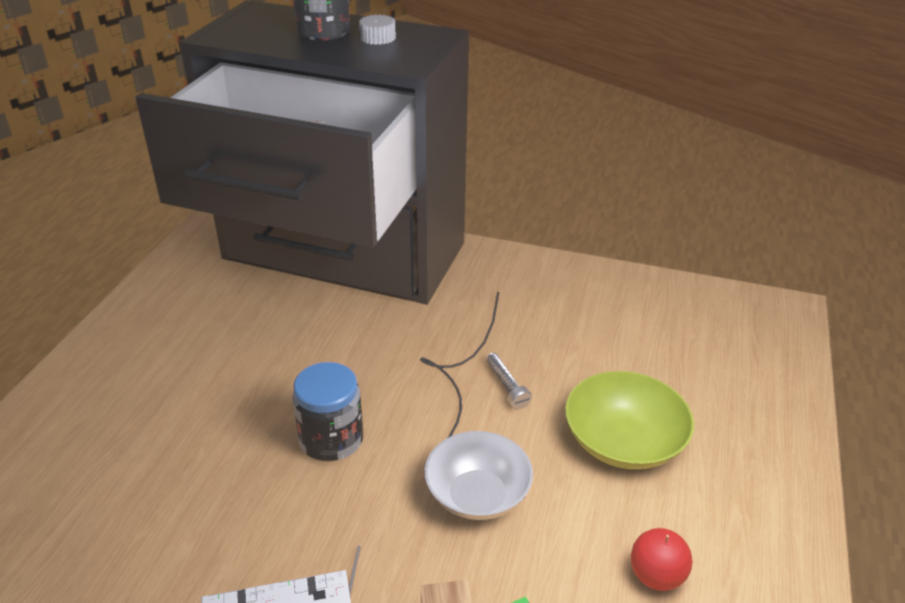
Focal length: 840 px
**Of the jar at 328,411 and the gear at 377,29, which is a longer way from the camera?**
The gear

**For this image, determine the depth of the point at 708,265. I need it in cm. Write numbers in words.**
Two hundred forty-eight centimetres

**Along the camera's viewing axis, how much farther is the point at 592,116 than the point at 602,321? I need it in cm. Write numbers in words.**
Two hundred three centimetres

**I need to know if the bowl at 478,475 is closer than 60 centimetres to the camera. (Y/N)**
N

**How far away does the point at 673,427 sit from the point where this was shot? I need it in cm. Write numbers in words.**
One hundred three centimetres

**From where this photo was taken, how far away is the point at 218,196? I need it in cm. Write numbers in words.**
One hundred seven centimetres

